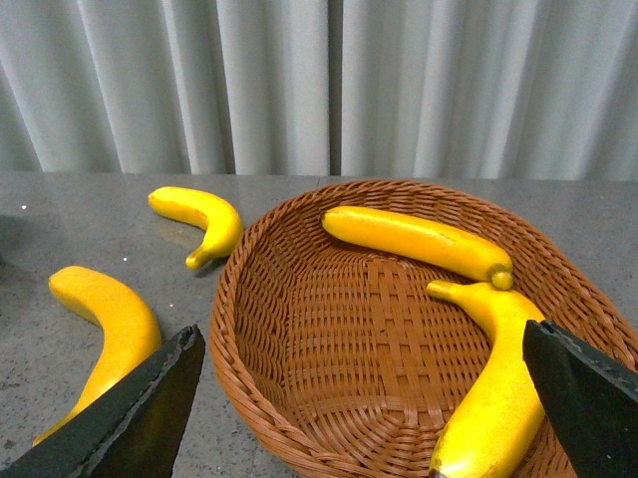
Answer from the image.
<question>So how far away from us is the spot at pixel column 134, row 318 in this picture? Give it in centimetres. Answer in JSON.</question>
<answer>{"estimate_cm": 29.4}</answer>
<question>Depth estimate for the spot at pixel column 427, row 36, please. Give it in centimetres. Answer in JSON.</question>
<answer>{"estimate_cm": 55.2}</answer>
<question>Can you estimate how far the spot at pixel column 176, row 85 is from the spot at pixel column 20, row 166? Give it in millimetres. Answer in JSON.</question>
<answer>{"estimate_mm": 349}</answer>
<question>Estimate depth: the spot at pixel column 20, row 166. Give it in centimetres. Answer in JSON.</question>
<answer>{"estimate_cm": 70.2}</answer>
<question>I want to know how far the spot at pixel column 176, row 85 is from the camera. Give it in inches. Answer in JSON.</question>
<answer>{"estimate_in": 23.6}</answer>
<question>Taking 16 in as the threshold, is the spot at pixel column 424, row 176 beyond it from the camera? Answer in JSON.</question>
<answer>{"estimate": true}</answer>
